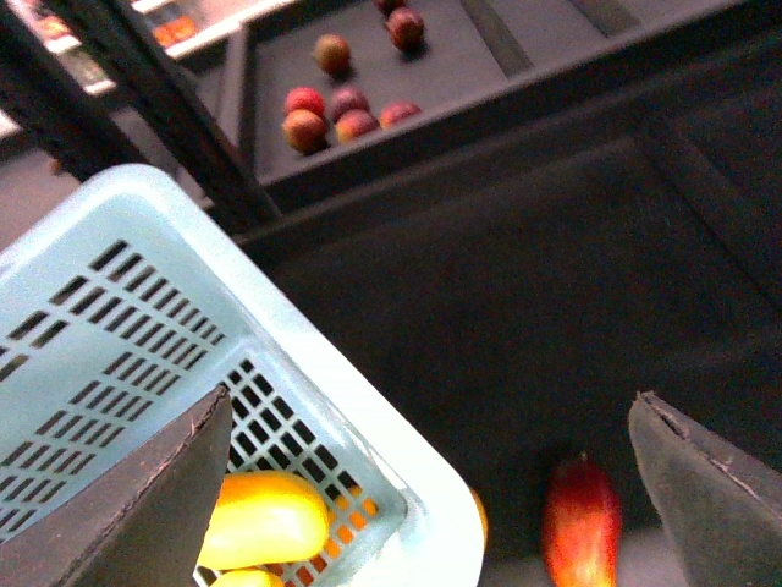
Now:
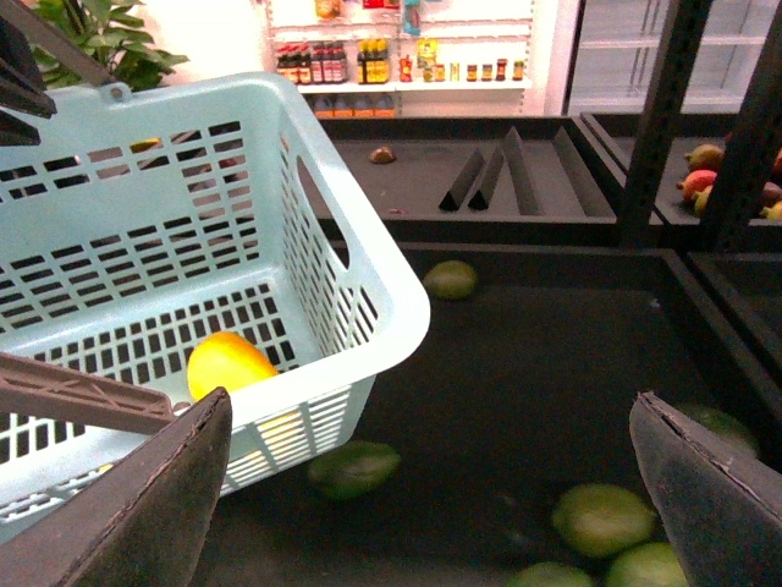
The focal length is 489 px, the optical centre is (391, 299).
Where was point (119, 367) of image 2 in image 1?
hidden
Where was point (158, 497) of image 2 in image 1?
on the gripper
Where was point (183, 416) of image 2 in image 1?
on the gripper
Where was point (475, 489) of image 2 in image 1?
hidden
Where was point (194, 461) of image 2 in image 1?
on the gripper
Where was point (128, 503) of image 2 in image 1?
on the gripper
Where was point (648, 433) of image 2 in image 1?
on the gripper
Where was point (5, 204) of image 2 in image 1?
out of view
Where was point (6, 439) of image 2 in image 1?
out of view
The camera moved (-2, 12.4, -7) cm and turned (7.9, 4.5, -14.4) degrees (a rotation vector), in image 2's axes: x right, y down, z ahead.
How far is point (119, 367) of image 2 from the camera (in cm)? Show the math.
Same point in image 1: hidden, so can't triangulate
Depth by eye ≈ 42.2 cm
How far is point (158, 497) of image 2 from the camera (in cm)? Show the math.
Same point in image 1: it moves with the camera, so can't triangulate
Depth by eye ≈ 7.2 cm
